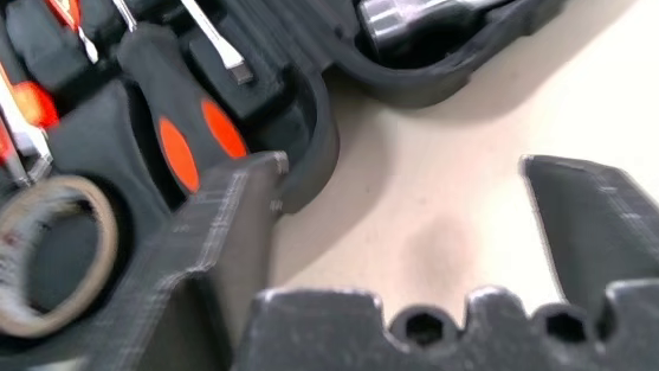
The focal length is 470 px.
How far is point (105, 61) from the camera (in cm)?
18.1
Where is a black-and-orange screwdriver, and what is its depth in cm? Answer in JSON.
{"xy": [198, 138], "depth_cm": 15.1}
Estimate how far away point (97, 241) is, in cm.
15.0
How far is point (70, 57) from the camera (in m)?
0.180
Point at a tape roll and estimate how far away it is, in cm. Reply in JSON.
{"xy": [59, 197], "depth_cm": 15.5}
